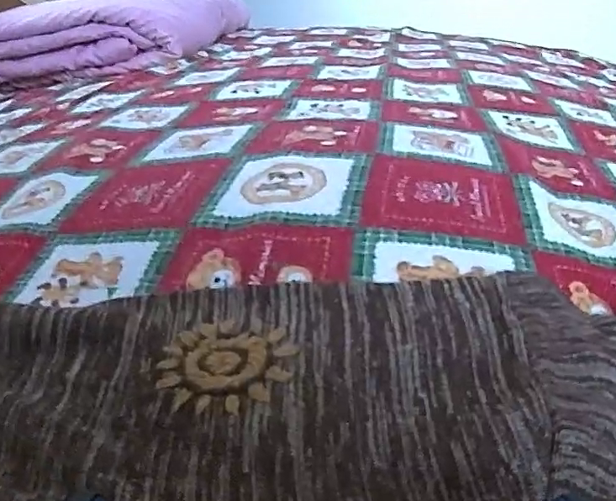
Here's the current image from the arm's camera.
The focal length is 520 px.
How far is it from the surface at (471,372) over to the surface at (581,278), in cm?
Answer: Around 11.8 centimeters.
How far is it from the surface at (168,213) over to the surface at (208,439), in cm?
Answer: Around 17.9 centimeters.
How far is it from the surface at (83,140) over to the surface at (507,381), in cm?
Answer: Around 42.8 centimeters.
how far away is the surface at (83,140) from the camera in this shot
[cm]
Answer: Around 45.0 centimeters.
